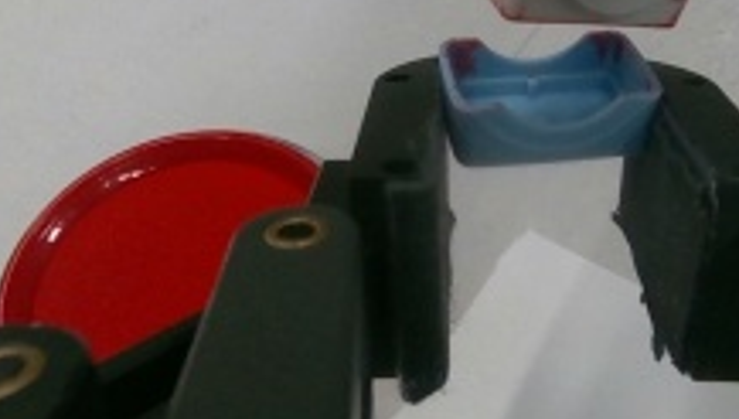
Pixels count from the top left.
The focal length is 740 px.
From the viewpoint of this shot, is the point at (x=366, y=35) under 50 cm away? yep
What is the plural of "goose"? geese
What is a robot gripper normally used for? grasping and moving objects
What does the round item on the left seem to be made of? It seems to be made of shiny plastic or coated metal.
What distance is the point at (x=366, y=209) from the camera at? 7.7 cm
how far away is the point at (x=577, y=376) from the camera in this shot 15.4 cm
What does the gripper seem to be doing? holding a small object
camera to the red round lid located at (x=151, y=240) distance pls 17.3 cm
